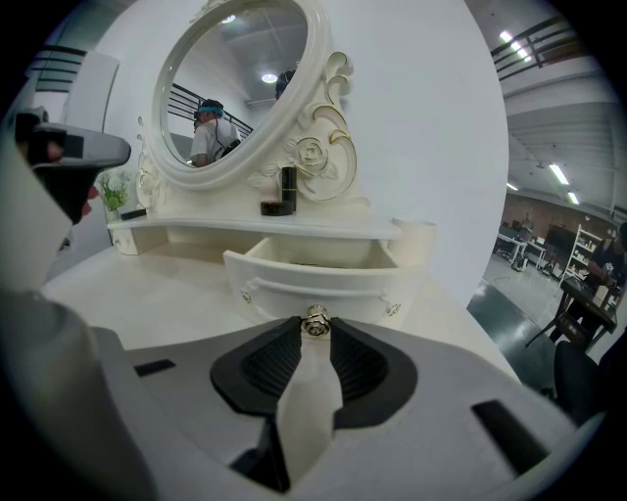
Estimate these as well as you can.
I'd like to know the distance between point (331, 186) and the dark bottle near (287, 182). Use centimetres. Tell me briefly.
Around 8.4 centimetres, point to point.
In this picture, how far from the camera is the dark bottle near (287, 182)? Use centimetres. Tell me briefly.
Looks like 23.1 centimetres.
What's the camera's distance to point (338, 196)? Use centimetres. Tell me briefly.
It's roughly 26.6 centimetres from the lens.
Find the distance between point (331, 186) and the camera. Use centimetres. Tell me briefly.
Roughly 26.3 centimetres from the viewpoint.
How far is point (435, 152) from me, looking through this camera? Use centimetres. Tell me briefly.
Maybe 24.1 centimetres.
